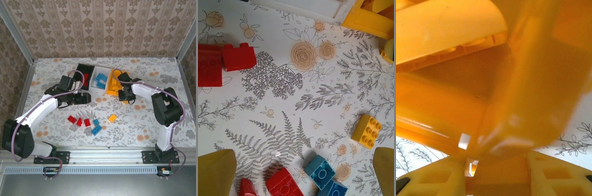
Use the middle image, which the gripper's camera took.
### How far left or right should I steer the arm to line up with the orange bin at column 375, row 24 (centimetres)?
10.7 cm right.

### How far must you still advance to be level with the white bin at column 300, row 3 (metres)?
0.146 m.

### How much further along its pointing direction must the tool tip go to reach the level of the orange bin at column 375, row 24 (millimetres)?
191 mm.

